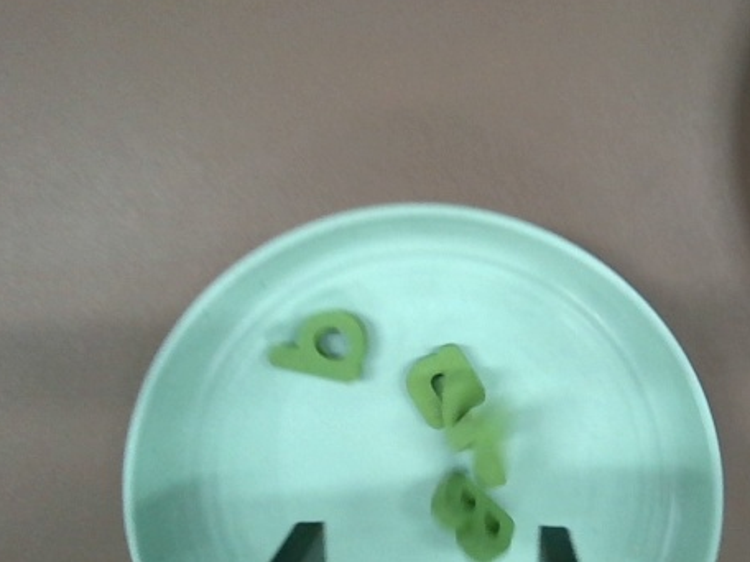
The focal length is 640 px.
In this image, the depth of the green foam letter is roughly 22 cm.
